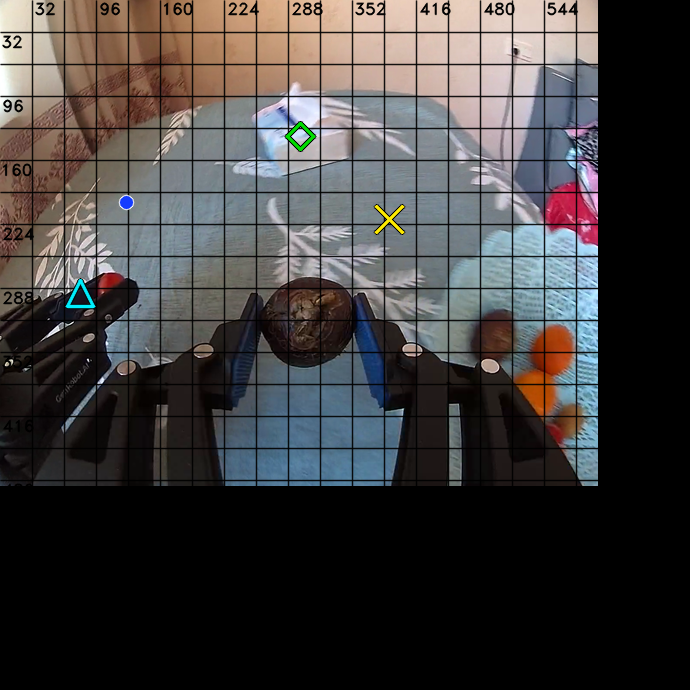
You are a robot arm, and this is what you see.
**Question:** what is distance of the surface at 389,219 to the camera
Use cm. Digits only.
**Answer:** 24.8

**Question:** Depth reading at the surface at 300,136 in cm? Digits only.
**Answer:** 28.5

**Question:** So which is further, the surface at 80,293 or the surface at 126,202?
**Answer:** surface at 126,202

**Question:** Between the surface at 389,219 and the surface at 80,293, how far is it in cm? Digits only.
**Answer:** 27.3

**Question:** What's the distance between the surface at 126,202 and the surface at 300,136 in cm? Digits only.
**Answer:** 26.0

